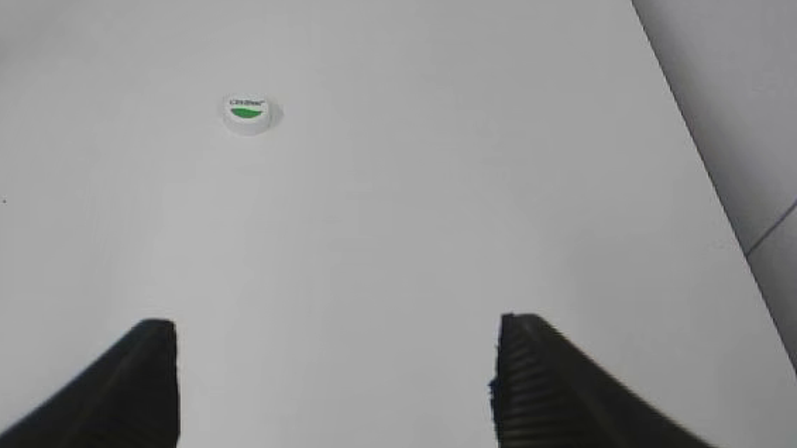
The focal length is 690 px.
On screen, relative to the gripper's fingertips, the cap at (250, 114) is higher.
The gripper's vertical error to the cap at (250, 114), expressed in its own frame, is 5.2 cm down.
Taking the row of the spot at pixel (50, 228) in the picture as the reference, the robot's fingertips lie below it.
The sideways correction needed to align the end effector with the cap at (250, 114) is 5.6 cm left.
